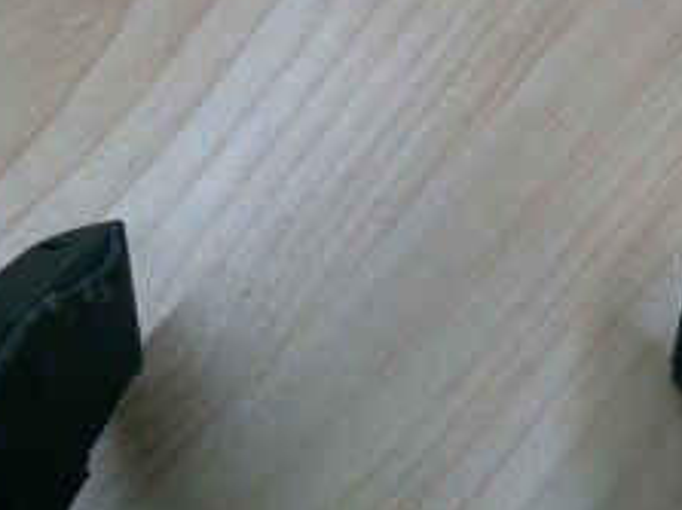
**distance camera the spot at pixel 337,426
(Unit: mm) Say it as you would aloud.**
ninety-five millimetres

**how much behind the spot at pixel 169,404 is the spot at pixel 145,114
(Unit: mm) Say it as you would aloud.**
twenty-three millimetres

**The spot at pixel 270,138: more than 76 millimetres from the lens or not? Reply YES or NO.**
YES

